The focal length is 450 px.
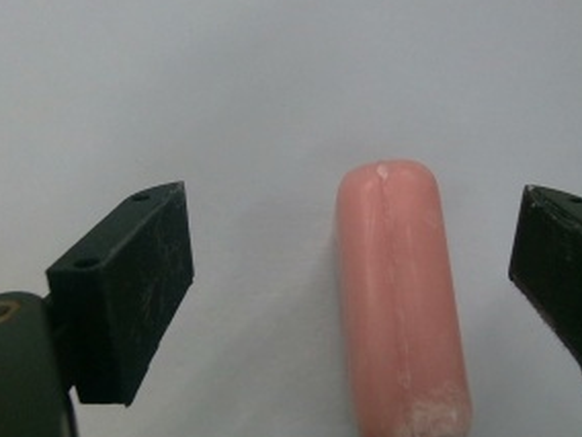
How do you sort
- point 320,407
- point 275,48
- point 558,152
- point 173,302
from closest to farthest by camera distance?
point 173,302
point 320,407
point 558,152
point 275,48

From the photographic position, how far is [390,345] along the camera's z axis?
109 mm

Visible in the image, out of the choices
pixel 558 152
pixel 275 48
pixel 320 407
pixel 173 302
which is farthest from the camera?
pixel 275 48

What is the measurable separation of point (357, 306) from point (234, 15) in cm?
15.5

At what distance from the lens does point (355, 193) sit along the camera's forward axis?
12.3cm

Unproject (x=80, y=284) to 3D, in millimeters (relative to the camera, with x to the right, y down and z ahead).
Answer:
(-33, 10, 73)

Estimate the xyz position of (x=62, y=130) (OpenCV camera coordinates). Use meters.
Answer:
(-0.097, -0.038, 0.198)

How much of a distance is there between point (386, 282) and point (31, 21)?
20.8cm

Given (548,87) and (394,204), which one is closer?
(394,204)

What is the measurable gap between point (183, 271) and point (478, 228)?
11.8cm

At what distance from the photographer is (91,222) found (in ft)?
0.603

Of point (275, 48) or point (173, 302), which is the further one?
point (275, 48)

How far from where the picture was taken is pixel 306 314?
166 mm

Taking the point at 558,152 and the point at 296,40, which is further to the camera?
the point at 296,40

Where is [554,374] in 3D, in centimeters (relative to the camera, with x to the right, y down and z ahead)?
(9.5, 5.6, 15.3)

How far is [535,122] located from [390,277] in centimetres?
11.8

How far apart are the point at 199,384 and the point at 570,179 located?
6.52 inches

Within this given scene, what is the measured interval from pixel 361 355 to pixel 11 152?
171 mm

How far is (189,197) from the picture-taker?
0.184m

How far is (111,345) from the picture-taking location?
76 millimetres

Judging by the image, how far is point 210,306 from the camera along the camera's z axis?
170 mm

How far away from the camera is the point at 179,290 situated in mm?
104

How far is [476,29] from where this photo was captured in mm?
195
